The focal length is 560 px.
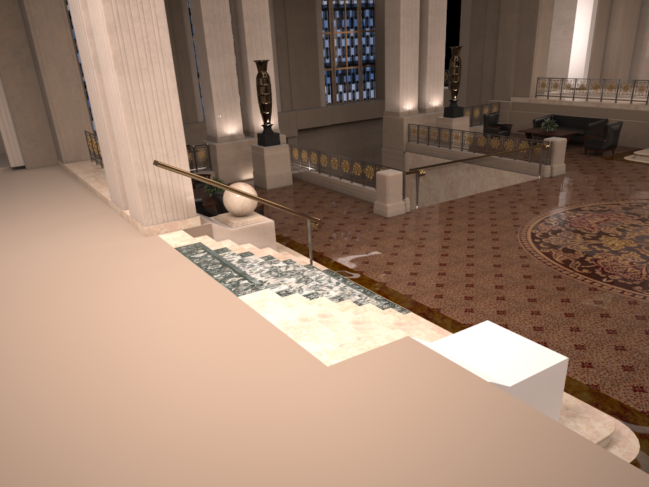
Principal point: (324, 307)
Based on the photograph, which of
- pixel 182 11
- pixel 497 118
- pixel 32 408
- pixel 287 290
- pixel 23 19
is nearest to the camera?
pixel 32 408

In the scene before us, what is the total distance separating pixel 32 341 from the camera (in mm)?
4664

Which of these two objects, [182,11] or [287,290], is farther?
[182,11]

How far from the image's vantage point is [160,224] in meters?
7.15

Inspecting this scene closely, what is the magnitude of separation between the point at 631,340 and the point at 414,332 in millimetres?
2500

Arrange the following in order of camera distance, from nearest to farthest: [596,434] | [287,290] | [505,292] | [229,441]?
1. [229,441]
2. [596,434]
3. [287,290]
4. [505,292]

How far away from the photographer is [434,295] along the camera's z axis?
7395mm

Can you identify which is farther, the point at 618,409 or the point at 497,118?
the point at 497,118

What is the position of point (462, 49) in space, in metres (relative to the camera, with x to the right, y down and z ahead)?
(4.97, -9.28, 20.05)

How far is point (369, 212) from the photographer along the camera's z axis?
1104 centimetres

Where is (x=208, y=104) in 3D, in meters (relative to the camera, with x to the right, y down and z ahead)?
(-2.84, -4.99, 13.71)

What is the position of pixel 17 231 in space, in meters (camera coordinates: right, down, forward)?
(-4.21, -1.05, 7.65)

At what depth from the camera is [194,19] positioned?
13041mm

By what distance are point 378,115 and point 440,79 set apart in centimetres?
715

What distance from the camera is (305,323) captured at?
15.4 feet

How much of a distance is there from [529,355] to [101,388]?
126 inches

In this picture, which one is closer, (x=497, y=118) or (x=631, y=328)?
(x=631, y=328)

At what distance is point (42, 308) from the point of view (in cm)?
526

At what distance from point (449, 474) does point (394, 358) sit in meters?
1.24

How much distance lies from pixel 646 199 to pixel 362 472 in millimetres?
10401

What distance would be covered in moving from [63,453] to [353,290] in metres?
4.21

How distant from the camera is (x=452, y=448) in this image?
3.20 metres

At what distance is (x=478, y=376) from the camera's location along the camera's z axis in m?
3.85
